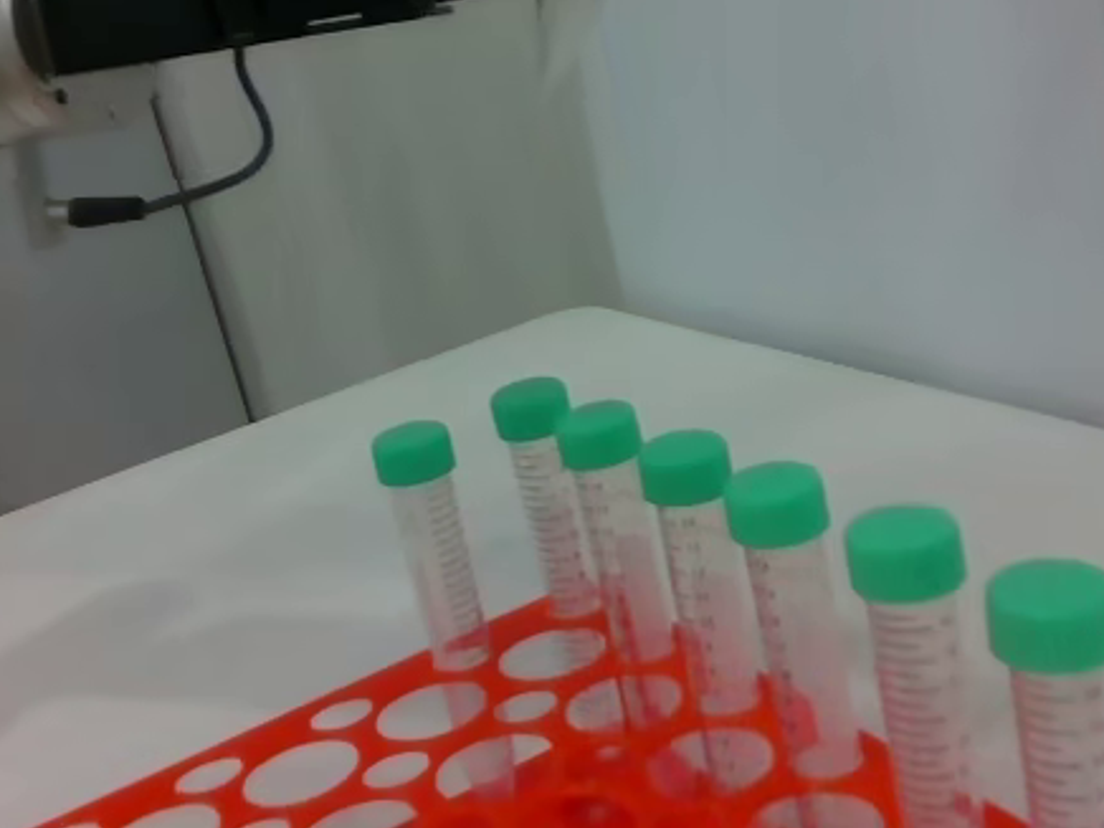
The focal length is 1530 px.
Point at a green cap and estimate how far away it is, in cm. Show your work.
Position in the image: (1052, 606)
Opposite edges: (1054, 560), (1054, 674)
Size in the image = 674 - 560 = 114 px
Actual size ~ 2.1 cm
Distance from the camera = focal length * actual size / size in the image = 1530 * 2.1 / 114 = 28.2 cm
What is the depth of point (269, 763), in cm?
42.4
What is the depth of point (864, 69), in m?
0.685
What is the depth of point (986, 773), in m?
0.428
